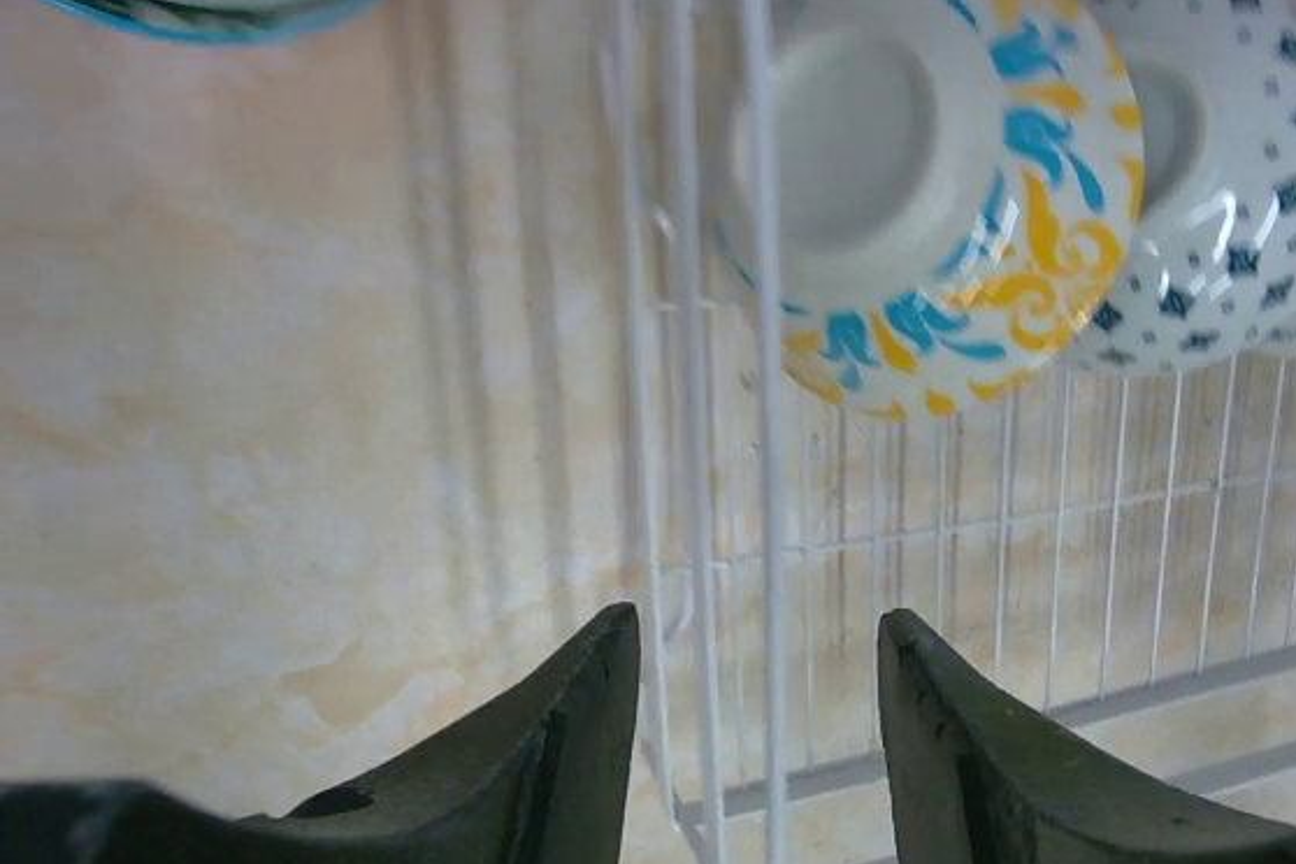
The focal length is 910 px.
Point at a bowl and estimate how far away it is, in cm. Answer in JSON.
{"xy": [958, 119], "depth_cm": 19.3}
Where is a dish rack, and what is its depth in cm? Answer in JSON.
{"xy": [1148, 544], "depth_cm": 42.1}
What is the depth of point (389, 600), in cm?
31.1
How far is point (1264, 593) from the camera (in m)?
0.456
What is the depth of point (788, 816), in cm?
38.9
